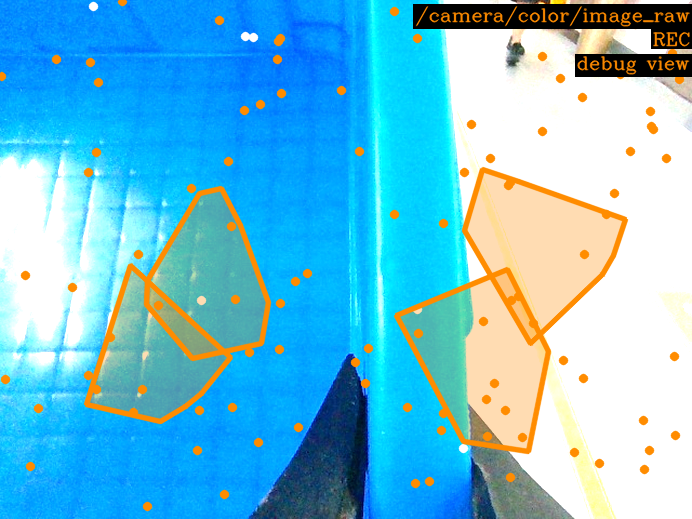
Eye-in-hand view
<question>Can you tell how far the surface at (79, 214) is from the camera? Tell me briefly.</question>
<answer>Depth: 9.7 in.</answer>
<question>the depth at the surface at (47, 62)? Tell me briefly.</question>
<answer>10.7 in.</answer>
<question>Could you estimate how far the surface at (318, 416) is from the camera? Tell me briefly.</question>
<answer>Depth: 2.9 in.</answer>
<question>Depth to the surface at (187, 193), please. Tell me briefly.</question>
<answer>Maybe 9.7 in.</answer>
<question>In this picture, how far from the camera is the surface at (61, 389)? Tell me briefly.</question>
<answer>Depth: 8.6 in.</answer>
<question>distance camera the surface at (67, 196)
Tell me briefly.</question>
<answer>Roughly 9.8 in from the viewpoint.</answer>
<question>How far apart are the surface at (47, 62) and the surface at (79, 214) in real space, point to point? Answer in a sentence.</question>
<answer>It comes to 4.3 in.</answer>
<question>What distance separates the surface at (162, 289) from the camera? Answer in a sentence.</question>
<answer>The surface at (162, 289) sits about 9.1 in away.</answer>
